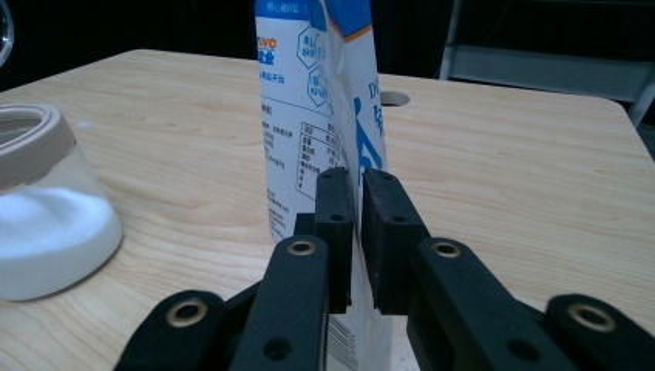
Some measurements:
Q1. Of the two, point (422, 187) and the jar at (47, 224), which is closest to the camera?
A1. the jar at (47, 224)

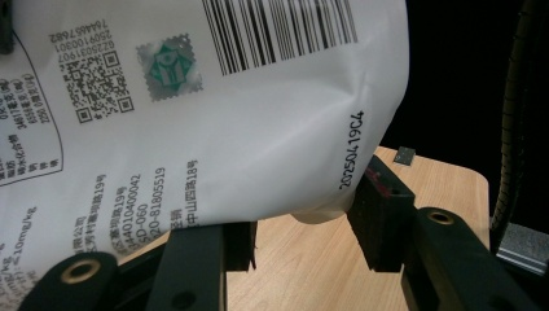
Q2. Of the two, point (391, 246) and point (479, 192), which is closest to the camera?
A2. point (391, 246)

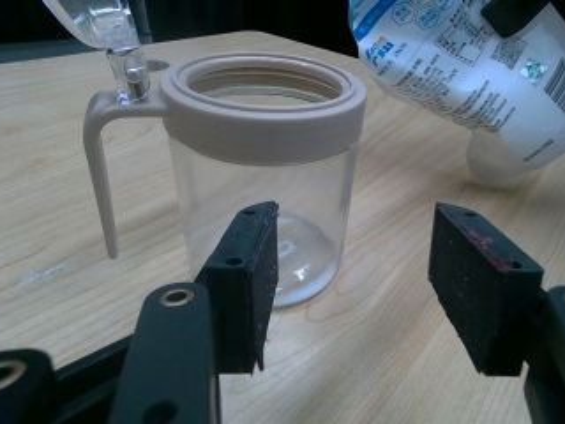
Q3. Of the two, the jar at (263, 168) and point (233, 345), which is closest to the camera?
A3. point (233, 345)

